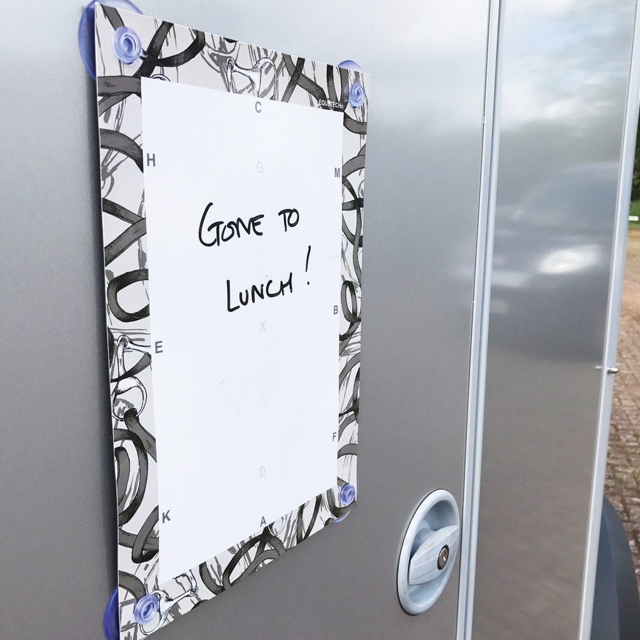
Please report the distance between the lens and the door handle.
(A) 46.6 centimeters
(B) 88.5 centimeters
(C) 168.0 centimeters
(D) 24.6 centimeters
B
Tell me how far into the scene pixel <382, 422> sits, measured from the camera.
(A) 80.8 centimeters
(B) 156.0 centimeters
A
Pixel <381, 419> and pixel <40, 357>: which is further from the camera?
(A) pixel <40, 357>
(B) pixel <381, 419>
B
In this picture, how far from the camera is pixel <126, 439>?
(A) 138.6 centimeters
(B) 207.9 centimeters
(C) 92.3 centimeters
(D) 61.5 centimeters
D
If I drew a straight line from the door handle located at <433, 554> to pixel <40, 357>, how long would it be?
(A) 14.1 centimeters
(B) 45.6 centimeters
(C) 7.8 centimeters
(D) 25.3 centimeters
B
dist pixel <381, 419> to pixel <382, 422>?
0.3 centimeters
